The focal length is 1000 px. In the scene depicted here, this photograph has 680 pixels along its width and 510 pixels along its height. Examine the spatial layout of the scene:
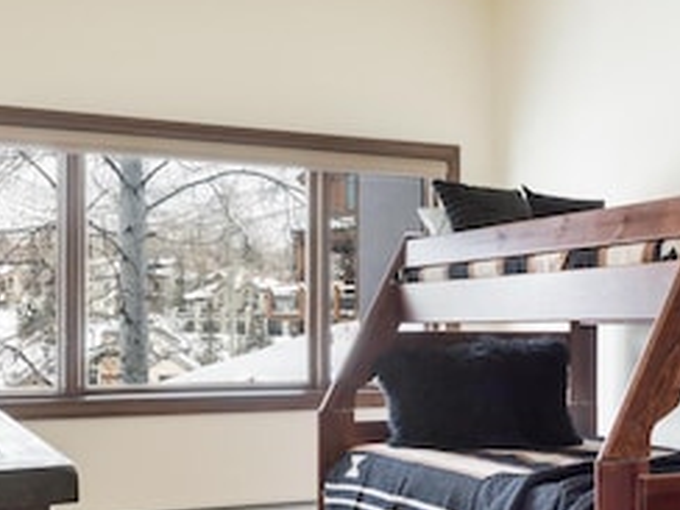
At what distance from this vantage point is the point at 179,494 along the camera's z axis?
14.8 ft

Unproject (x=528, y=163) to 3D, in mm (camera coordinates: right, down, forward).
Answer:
(957, -458, 5077)

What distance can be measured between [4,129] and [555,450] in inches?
103

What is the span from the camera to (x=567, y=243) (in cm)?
295

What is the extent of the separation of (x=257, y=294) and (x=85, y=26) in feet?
4.70

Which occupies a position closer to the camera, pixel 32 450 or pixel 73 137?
pixel 32 450

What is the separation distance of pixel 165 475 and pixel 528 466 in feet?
6.53

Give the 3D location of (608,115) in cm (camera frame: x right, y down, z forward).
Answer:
(123, -63, 459)

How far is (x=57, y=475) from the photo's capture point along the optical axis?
41.6 inches

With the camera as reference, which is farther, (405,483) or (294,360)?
(294,360)

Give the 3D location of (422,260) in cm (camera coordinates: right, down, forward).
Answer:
(31, 3, 372)

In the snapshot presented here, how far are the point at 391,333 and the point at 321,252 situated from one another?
3.75 feet

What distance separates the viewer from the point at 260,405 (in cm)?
473

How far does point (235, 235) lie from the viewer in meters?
4.88

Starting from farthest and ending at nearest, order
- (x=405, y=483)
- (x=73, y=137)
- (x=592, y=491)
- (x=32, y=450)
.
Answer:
1. (x=73, y=137)
2. (x=405, y=483)
3. (x=592, y=491)
4. (x=32, y=450)

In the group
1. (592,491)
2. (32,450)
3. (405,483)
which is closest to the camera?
(32,450)

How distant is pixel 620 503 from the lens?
7.84ft

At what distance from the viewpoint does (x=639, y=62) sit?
442cm

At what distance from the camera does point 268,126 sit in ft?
15.7

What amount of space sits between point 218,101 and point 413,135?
1.03 m

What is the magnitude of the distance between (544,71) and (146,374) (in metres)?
2.43

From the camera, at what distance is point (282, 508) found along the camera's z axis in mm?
4706

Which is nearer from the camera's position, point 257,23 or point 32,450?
point 32,450
